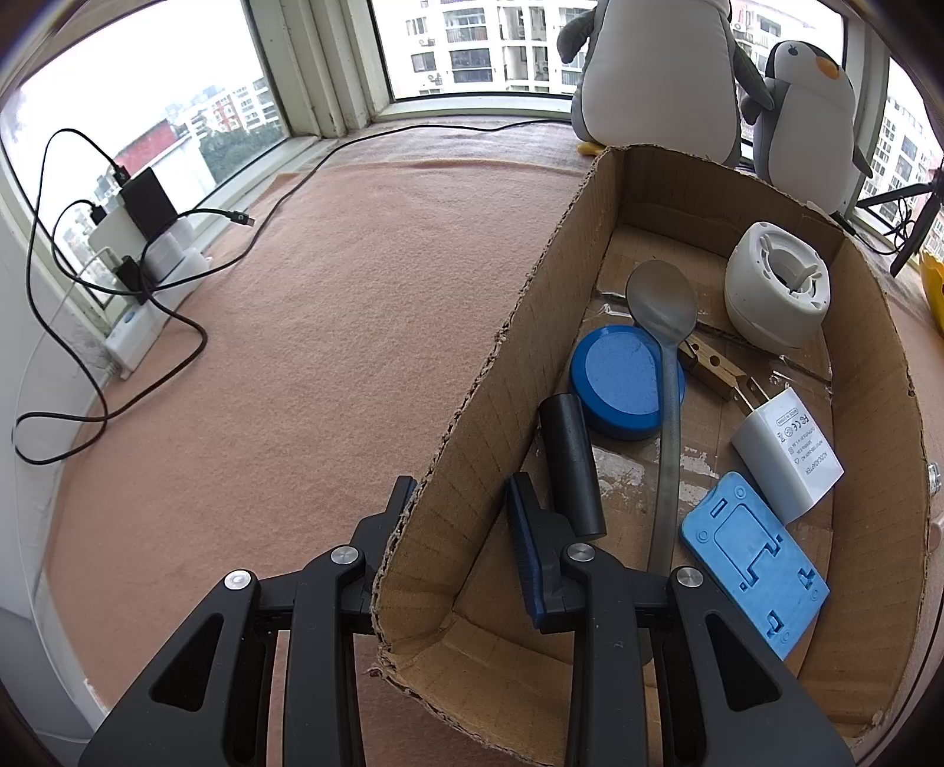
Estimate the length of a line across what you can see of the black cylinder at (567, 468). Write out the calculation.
Physical size ~ 1.6 cm
Opposite edges: (548, 472), (595, 463)
Size in the image = sqrt((595 - 548)**2 + (472 - 463)**2) = 48 px
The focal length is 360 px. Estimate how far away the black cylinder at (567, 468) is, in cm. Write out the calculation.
Depth = focal length * physical size / size in the image = 360 * 1.6 / 48 = 12.0 cm
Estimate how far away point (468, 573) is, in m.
0.11
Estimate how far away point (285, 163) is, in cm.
36.9
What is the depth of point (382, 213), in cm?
25.4
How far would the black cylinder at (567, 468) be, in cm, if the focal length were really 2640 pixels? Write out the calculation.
Depth = focal length * physical size / size in the image = 2640 * 1.6 / 48 = 88.0 cm
